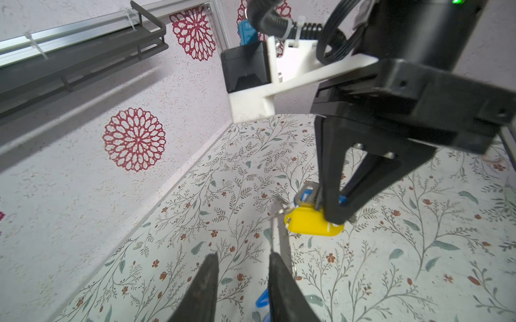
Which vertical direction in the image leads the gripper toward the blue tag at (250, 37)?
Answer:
Up.
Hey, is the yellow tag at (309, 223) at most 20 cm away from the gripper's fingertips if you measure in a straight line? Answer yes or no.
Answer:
Yes.
